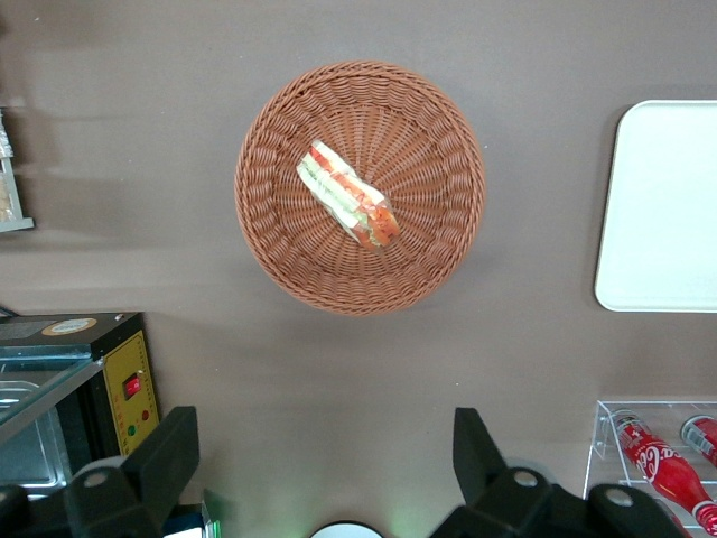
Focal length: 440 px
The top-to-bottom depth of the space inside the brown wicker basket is 4.9 cm.
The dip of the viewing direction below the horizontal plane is 76 degrees.
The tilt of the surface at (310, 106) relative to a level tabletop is 56 degrees.
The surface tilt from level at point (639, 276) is 1 degree.
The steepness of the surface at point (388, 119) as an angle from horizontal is 3 degrees.
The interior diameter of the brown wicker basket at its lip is 27.5 cm.
